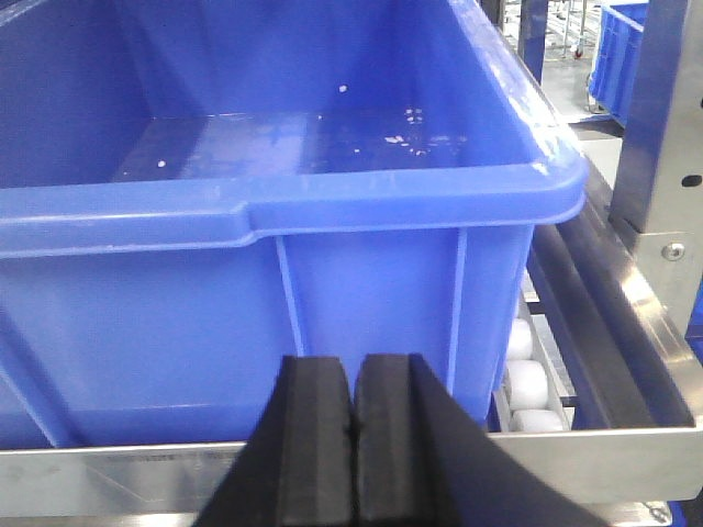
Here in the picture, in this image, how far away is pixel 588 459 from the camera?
0.903ft

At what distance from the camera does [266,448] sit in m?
0.083

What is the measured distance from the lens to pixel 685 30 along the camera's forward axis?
11.81 inches

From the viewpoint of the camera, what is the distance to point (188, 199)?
185 mm

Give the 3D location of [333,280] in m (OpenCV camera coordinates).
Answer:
(-0.007, 0.014, 0.222)

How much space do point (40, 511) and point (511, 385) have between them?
28.3 centimetres

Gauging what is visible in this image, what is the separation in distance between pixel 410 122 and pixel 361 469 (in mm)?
550

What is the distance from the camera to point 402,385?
0.100 m

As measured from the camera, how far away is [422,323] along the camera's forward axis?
239 mm

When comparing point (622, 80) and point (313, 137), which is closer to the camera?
point (313, 137)

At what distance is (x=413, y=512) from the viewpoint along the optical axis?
7.3 cm

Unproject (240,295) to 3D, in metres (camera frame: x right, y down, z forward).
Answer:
(-0.046, 0.021, 0.225)

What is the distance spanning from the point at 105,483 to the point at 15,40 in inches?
12.67

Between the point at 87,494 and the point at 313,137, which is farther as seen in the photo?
the point at 313,137

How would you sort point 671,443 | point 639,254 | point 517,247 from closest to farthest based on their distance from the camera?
point 517,247 < point 671,443 < point 639,254

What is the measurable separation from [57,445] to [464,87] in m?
0.296

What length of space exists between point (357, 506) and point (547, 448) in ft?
0.752

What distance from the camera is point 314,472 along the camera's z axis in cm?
7.8

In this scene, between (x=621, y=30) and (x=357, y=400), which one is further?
(x=621, y=30)

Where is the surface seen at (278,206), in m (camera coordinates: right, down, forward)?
(-0.025, -0.013, 0.185)

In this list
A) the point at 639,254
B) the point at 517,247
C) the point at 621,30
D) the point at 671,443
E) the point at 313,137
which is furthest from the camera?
the point at 621,30

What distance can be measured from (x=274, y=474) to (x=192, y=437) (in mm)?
238

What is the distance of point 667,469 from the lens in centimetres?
27.9
